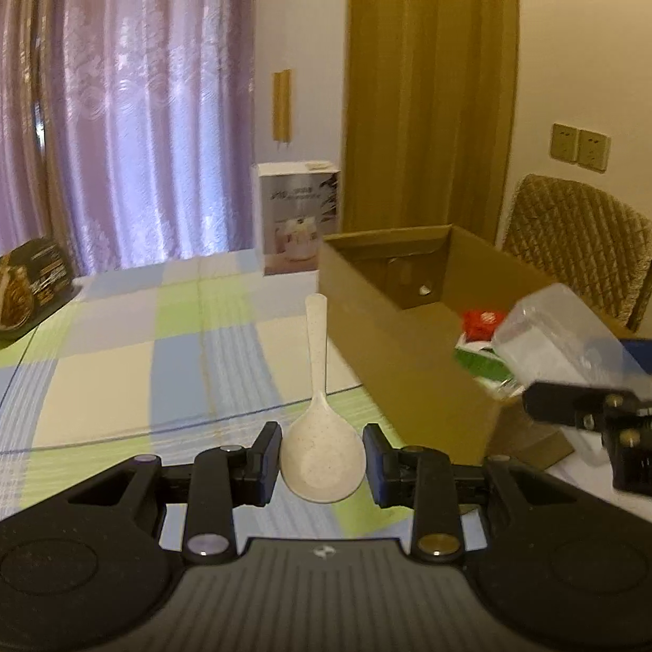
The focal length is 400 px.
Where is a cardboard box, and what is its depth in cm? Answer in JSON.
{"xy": [294, 196], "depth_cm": 61.6}
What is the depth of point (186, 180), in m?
1.38
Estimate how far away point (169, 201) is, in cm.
139.7
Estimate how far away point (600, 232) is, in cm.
67.1
